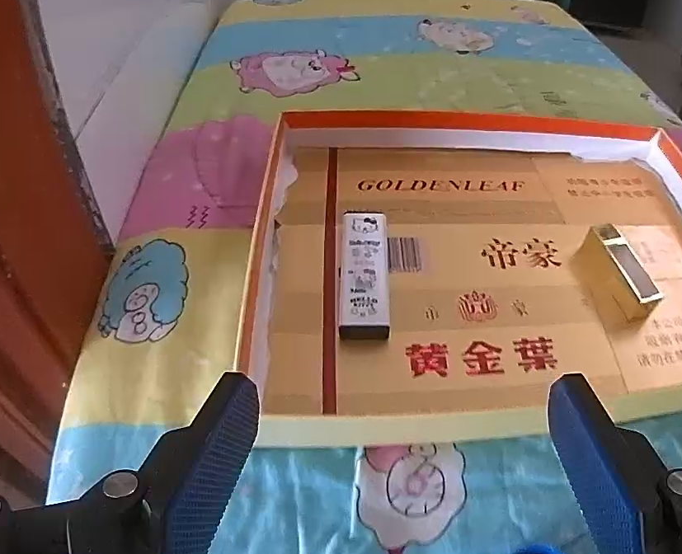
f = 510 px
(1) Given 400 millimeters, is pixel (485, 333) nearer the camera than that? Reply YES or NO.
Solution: YES.
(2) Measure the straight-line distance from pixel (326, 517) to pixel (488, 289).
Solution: The 3D distance between pixel (326, 517) and pixel (488, 289) comes to 148 millimeters.
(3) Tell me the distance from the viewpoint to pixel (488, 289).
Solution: The distance from the camera to pixel (488, 289) is 270 millimeters.
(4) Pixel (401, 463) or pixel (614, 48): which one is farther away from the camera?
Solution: Looking at pixel (401, 463) and pixel (614, 48), the one further back is pixel (614, 48).
